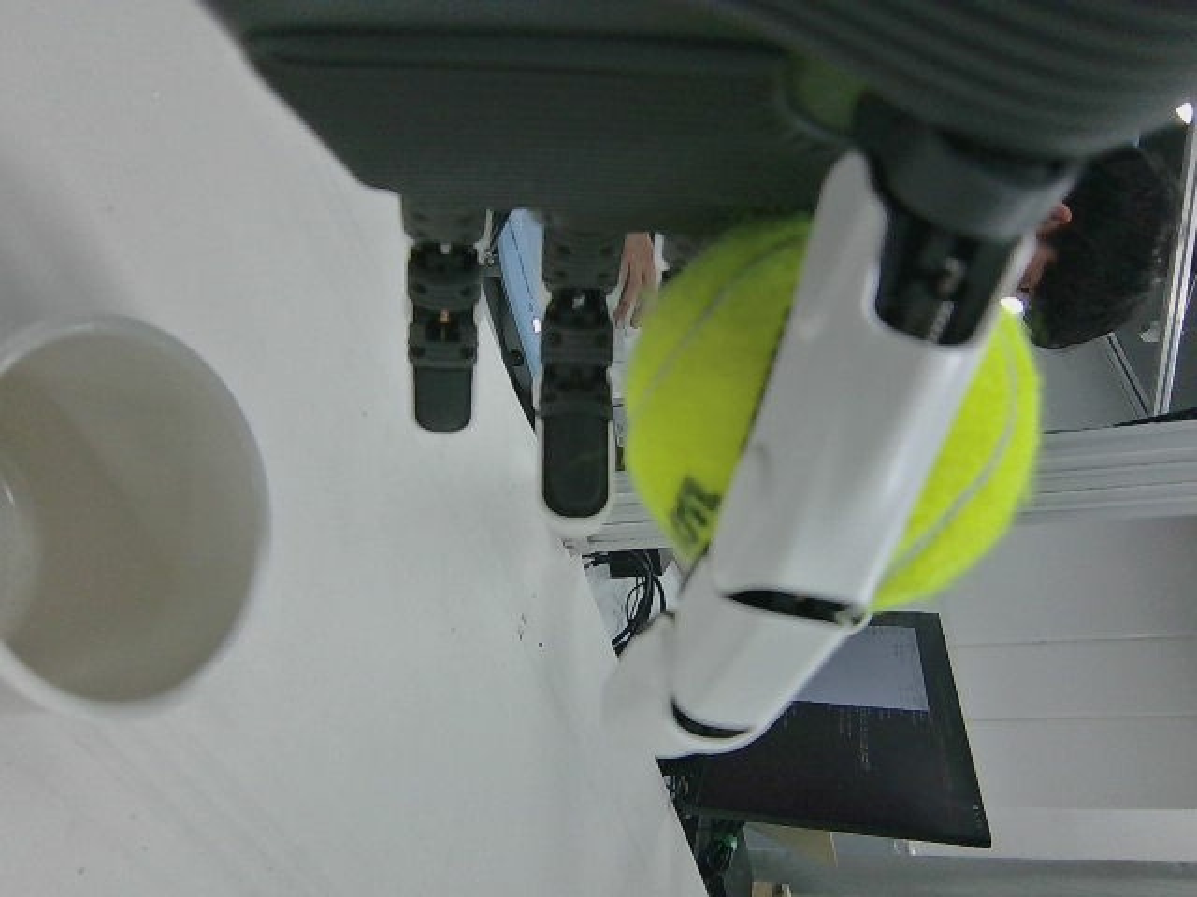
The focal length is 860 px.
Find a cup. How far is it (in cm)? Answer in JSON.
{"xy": [113, 514], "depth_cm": 25.9}
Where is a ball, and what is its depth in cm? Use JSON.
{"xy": [971, 445], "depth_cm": 10.5}
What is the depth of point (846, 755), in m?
1.029
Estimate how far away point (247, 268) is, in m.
0.384
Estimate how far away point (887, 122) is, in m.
0.072
